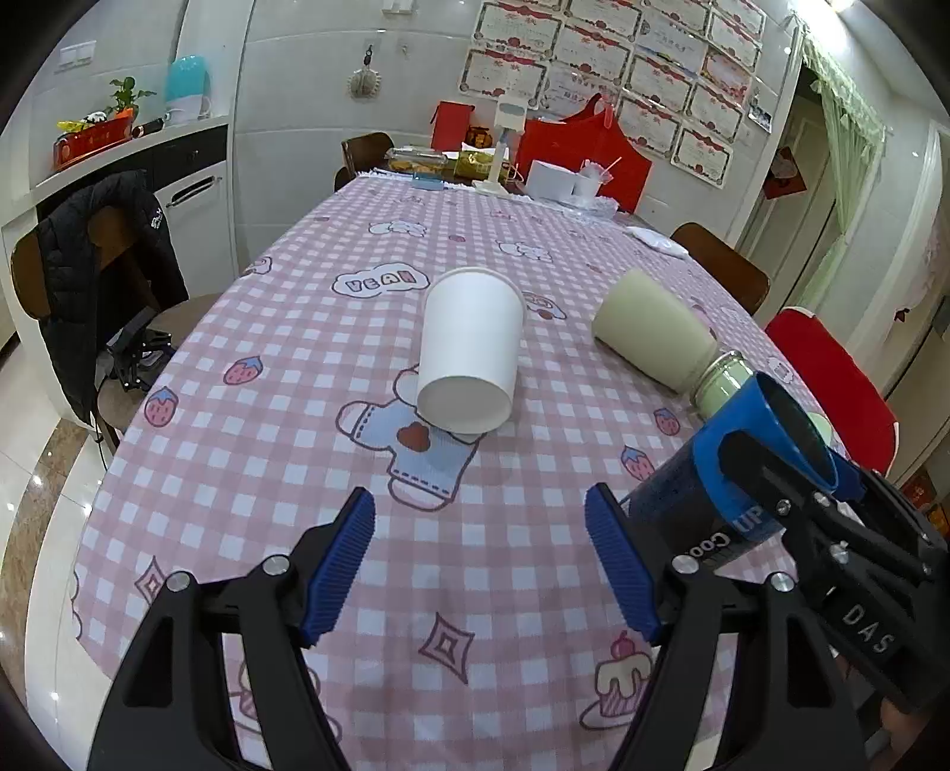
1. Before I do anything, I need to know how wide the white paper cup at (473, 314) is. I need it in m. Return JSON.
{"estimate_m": 0.055}
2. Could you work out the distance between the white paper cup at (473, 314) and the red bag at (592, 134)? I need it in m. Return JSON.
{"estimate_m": 1.024}
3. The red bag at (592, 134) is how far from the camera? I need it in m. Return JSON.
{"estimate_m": 0.843}
